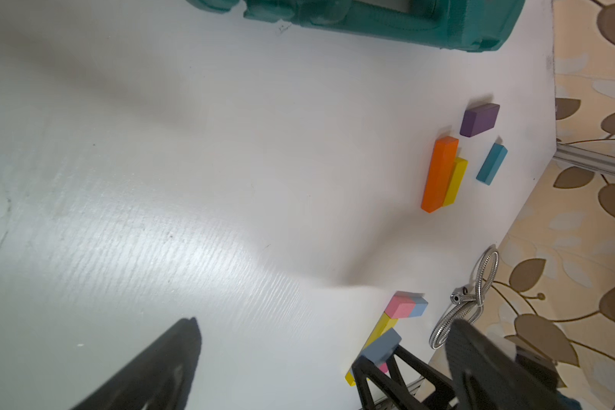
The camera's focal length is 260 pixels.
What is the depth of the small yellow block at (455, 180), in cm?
33.6
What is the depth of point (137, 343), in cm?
17.4
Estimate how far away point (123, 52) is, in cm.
11.5
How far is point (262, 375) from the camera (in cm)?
27.4
